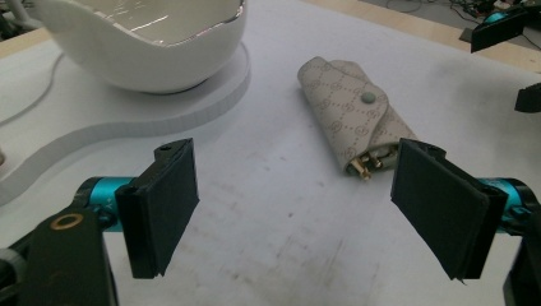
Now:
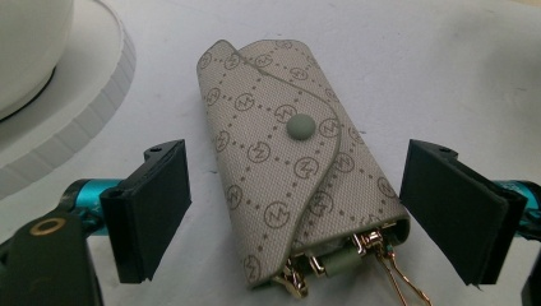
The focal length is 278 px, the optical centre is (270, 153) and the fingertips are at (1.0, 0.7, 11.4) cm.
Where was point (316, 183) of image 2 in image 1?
[378, 120]
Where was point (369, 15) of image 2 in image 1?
[391, 55]
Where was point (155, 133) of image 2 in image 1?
[272, 105]
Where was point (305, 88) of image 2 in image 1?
[367, 82]
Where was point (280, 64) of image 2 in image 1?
[350, 71]
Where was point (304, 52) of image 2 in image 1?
[359, 69]
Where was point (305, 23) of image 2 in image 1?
[352, 55]
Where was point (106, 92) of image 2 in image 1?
[245, 81]
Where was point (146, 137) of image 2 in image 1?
[267, 106]
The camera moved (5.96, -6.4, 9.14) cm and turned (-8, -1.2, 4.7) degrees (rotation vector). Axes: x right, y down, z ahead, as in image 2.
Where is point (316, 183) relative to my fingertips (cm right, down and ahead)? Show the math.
Same point in image 1: (378, 120)
Lens distortion: small
Corrected for the turn = (378, 120) rotated by (8, 1.2, -4.7) degrees = (383, 70)
Disparity in y = 70 - 183 = -113 px
Pixels from centre = 70 - 153 = -83 px
Depth = (focal length * move down - pixels from centre * move ahead) / disparity = (278 * (-6.4) - (-83) * 9.14) / (-113) = (-1779.2 - (-758.62)) / (-113) = -1020.58 / (-113) = 9.0 cm
Right of the camera = (x - centre x) * depth / focal length = (316 - 270) * 9.0 / 278 = 1.5 cm
Down from the camera = (y - centre y) * depth / focal length = (183 - 153) * 9.0 / 278 = 1.0 cm
Offset = (right, down, depth) - fingertips = (1.5, 1.0, 9.0) - (1.0, 0.7, 11.4) = (0.5, 0.3, -2.4) cm
Is that point where the fingertips would close? yes
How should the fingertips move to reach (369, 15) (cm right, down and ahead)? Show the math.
Same point in image 1: (391, 55)
Lens distortion: small, but the parallax is too slight for a reliable depth
Estimated depth: about 19.4 cm
Right of the camera = (x - centre x) * depth / focal length = (369 - 270) * 19.4 / 278 = 6.9 cm
Down from the camera = (y - centre y) * depth / focal length = (15 - 153) * 19.4 / 278 = -9.6 cm
Offset = (right, down, depth) - fingertips = (6.9, -9.6, 19.4) - (1.0, 0.7, 11.4) = (5.9, -10.3, 8.0) cm
Is that point where the fingertips would close? no
